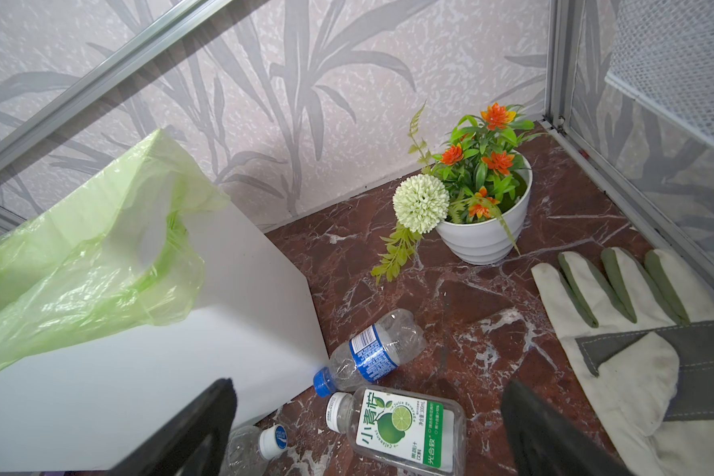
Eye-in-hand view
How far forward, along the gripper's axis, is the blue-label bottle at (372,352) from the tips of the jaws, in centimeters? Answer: Around 17.8 centimeters.
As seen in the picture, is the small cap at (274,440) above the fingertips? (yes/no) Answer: No.
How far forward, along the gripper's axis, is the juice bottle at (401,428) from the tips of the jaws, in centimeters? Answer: Around 11.1 centimeters.
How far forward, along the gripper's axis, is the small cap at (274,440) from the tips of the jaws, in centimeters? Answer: Around 13.4 centimeters.
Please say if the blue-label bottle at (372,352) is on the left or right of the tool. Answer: Right.
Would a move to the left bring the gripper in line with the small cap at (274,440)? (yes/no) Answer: Yes.
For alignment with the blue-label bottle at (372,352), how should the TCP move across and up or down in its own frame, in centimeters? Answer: 1.3 centimeters right, 18.4 centimeters down.
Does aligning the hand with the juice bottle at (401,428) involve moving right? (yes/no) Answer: Yes.
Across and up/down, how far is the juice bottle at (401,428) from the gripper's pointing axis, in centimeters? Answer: 4.2 centimeters right, 21.4 centimeters down.
